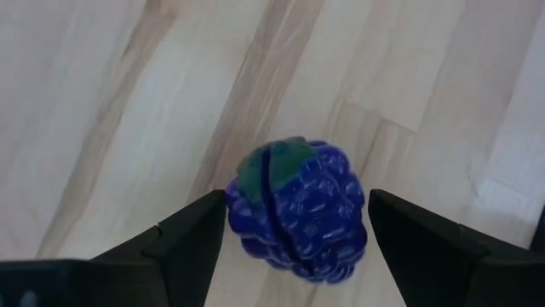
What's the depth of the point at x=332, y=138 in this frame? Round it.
5 inches
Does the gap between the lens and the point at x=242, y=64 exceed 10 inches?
no
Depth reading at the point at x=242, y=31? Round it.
5 inches
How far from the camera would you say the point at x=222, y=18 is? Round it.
5 inches
